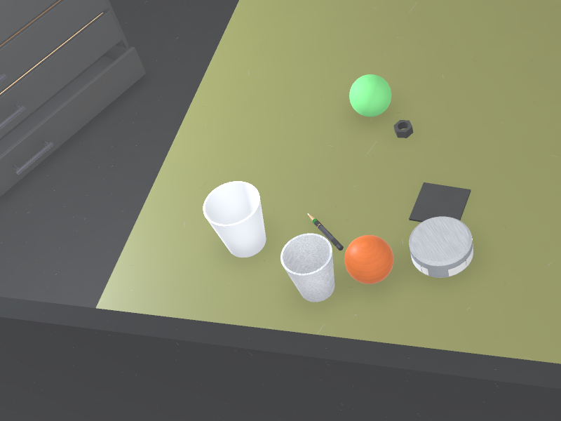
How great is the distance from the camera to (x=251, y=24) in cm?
171.3

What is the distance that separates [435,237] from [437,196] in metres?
0.106

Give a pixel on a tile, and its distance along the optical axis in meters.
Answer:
(439, 202), 1.334 meters

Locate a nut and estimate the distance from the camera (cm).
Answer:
(402, 125), 144.7 cm

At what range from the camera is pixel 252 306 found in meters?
1.293

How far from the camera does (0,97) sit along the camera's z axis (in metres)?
2.431

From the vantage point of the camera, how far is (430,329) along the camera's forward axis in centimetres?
120.4

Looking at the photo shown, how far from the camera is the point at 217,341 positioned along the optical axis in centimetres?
73.1

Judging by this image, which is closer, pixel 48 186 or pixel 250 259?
pixel 250 259

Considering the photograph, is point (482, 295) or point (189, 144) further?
point (189, 144)

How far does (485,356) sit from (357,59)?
0.983 metres

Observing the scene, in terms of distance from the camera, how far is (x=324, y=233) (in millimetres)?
1342

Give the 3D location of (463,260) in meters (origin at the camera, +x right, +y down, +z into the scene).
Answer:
(0.245, 0.067, 1.234)

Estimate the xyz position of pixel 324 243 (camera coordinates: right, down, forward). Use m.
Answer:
(0.059, 0.045, 1.248)

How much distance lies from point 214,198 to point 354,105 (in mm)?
284

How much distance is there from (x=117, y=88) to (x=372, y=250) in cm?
158.9

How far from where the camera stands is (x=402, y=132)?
1430mm

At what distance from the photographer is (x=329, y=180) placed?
1.415m

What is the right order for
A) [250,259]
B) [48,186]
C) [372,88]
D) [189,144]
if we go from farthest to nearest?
[48,186], [189,144], [372,88], [250,259]
